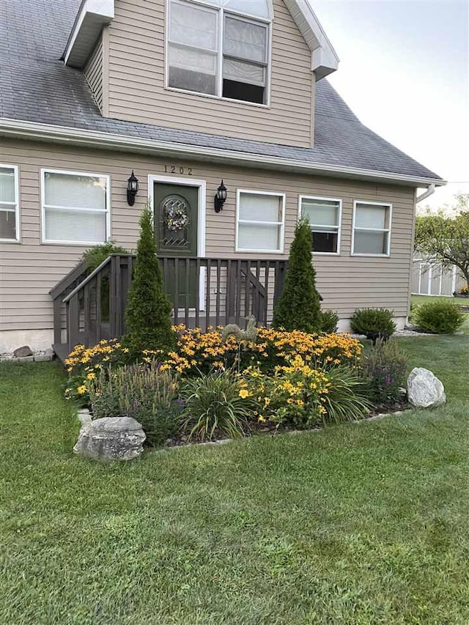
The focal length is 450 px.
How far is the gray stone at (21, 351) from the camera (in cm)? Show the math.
Endpoints: (13, 355), (32, 351)
Real size ≈ 27.3 cm
Apparent size = sqrt((32 - 13)^2 + (355 - 351)^2) = 19 px
Depth = focal length * real size / apparent size = 450 * 27.3 / 19 = 646.6 cm
